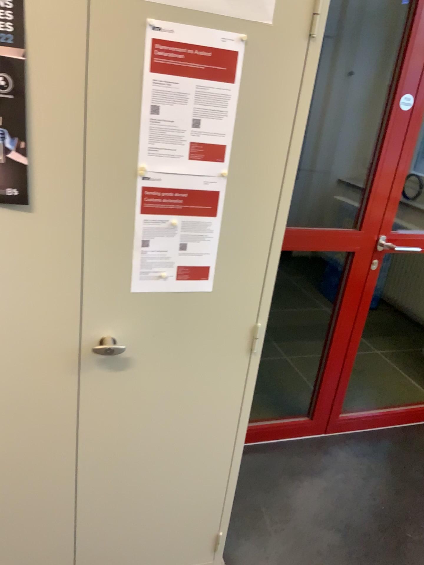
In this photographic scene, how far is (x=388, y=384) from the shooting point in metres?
2.95

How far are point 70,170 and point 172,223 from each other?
0.26m

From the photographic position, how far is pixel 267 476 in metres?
2.12

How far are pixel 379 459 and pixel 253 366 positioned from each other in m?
1.36

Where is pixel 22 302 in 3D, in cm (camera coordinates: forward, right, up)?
(109, -44, -6)

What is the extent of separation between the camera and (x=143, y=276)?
1.15 metres

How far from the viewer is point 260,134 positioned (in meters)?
1.10

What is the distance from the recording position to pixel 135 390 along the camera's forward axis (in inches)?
50.3

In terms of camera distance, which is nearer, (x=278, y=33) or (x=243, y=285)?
(x=278, y=33)

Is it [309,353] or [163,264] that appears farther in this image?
[309,353]

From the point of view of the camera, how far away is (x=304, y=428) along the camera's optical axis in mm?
2363

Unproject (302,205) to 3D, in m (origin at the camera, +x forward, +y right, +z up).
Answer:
(4.65, 0.90, 0.70)

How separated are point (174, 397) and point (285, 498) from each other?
3.32 feet

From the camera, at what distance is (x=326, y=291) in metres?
4.32

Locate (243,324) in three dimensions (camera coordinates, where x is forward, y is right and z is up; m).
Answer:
(1.29, 0.09, -0.13)

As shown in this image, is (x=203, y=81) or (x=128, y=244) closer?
(x=203, y=81)

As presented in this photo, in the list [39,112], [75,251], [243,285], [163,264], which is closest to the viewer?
[39,112]

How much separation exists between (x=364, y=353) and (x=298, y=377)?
0.72 metres

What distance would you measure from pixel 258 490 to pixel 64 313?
1.36 metres

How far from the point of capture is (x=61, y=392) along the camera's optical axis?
121 cm

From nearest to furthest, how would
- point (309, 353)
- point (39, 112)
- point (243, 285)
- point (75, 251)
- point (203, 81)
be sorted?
point (39, 112) < point (203, 81) < point (75, 251) < point (243, 285) < point (309, 353)

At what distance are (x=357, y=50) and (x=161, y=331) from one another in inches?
170

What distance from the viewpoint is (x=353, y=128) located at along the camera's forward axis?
4668mm
